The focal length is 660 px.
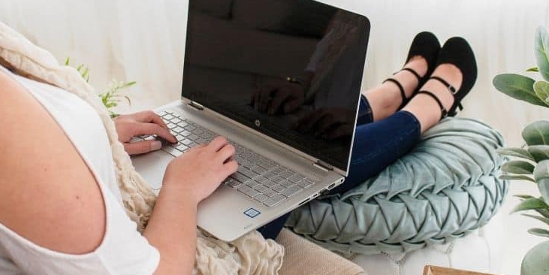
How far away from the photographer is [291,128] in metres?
1.15

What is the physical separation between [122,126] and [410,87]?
80cm

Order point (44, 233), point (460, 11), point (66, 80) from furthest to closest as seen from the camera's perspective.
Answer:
point (460, 11) > point (66, 80) > point (44, 233)

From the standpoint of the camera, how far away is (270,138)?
119 centimetres

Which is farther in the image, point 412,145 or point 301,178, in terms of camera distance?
point 412,145

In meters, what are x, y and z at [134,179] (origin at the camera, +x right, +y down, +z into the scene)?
(-0.19, 0.06, 0.91)

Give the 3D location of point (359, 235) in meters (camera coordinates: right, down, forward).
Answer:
(0.16, 0.19, 1.28)

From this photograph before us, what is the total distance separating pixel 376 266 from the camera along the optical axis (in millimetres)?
1324

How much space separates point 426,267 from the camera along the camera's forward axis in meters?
0.99

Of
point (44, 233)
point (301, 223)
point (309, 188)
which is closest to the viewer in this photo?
point (44, 233)

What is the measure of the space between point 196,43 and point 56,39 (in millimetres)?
1264

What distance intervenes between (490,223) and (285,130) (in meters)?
0.60

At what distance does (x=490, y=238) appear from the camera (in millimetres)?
1446

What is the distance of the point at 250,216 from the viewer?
3.29 feet

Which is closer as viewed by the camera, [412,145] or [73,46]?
[412,145]

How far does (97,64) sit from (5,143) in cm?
179

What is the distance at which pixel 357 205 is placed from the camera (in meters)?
1.28

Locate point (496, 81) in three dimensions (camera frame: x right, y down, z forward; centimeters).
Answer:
(30, -7, 89)

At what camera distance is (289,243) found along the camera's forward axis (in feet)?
3.59

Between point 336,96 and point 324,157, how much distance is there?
12 centimetres

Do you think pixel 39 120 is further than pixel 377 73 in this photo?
No

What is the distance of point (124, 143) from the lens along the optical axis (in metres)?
1.15

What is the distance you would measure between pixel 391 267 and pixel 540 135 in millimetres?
553
